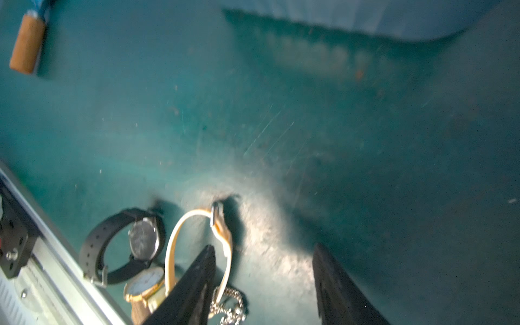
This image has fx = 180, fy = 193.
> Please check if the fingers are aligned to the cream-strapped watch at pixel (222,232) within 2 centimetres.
no
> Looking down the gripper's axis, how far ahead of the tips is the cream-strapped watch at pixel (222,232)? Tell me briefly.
4.0 centimetres.
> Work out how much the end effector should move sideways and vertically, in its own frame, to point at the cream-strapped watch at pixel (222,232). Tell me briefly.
You'd move 3.0 centimetres to the left and 2.5 centimetres down.
